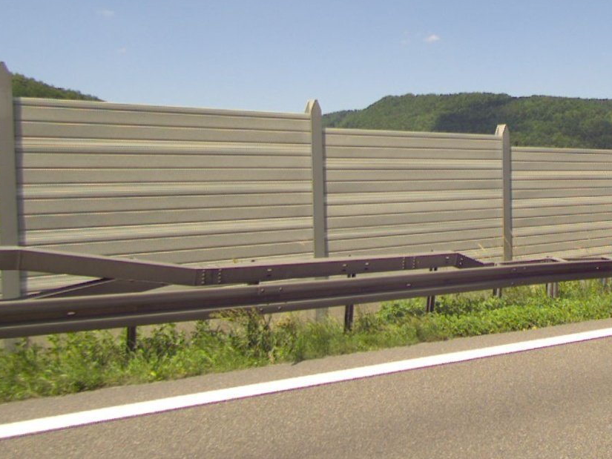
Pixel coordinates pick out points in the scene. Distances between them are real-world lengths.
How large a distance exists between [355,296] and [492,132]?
208 inches

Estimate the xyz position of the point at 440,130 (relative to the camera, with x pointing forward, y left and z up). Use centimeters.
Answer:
(1188, -221, 155)

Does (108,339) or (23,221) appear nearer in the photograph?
(108,339)

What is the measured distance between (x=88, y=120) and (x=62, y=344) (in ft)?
9.16

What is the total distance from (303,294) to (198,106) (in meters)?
2.94

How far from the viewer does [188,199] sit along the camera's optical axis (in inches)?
381

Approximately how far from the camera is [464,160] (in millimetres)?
12197

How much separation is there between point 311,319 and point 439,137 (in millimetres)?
4548

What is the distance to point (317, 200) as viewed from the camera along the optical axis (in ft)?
35.0

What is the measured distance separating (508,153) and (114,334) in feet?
25.3

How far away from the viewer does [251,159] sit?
10122 mm

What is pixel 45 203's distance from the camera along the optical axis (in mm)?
8803

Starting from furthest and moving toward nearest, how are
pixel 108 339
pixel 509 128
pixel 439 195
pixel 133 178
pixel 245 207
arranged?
pixel 509 128 > pixel 439 195 > pixel 245 207 > pixel 133 178 > pixel 108 339

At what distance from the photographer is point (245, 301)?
7918 mm

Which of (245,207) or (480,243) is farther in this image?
(480,243)

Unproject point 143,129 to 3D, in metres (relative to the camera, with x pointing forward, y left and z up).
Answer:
(9.33, 1.94, 1.17)

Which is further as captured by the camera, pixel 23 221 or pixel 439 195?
pixel 439 195

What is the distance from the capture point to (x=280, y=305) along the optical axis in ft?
26.6

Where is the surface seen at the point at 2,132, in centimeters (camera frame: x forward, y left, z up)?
(852, 323, 102)

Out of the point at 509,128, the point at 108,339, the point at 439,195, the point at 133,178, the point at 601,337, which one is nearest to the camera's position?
the point at 108,339

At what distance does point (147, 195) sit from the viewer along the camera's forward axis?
938 centimetres

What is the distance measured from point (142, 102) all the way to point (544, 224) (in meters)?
7.69

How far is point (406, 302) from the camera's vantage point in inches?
392
